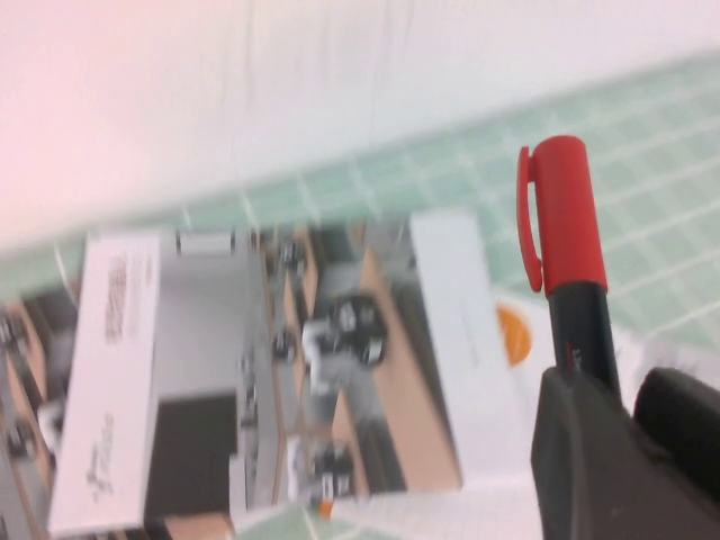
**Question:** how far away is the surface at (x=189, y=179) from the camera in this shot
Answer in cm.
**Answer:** Roughly 54.0 cm.

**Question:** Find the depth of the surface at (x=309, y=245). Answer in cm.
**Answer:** Roughly 52.9 cm.

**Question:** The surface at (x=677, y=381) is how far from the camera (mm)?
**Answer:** Roughly 107 mm.

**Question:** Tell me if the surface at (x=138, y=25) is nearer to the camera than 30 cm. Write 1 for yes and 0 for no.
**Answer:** 0

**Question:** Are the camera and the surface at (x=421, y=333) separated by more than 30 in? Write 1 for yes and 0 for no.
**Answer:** 0

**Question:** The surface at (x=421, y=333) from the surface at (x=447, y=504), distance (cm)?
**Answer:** Roughly 11.6 cm.

